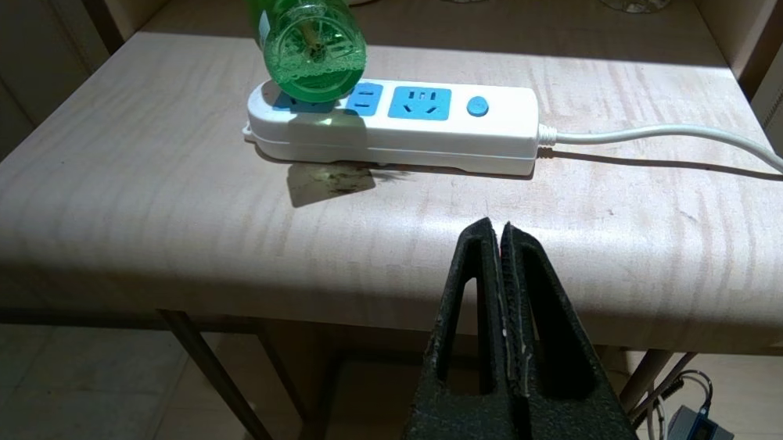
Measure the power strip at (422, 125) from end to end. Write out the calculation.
True span ≈ 16.8 cm
Edges: (249, 115), (536, 132)
Span in the image = √((536 - 249)² + (132 - 115)²) = 288 px
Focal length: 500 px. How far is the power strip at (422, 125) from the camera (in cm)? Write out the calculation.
Depth = focal length · true span / span in the image = 500 · 16.8 / 288 = 29.2 cm
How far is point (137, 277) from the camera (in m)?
0.30
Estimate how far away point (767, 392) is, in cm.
120.4
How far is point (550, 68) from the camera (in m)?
0.39
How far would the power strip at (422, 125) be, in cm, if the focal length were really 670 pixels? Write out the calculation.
Depth = focal length · true span / span in the image = 670 · 16.8 / 288 = 39.1 cm
